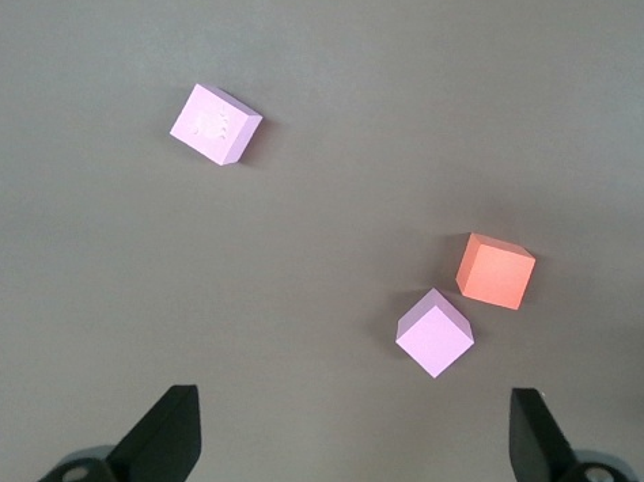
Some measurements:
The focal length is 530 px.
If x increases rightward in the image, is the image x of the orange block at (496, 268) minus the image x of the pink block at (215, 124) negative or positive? positive
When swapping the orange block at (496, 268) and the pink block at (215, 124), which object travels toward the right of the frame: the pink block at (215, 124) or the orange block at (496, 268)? the pink block
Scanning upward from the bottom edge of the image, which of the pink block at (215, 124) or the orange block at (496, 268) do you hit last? the pink block
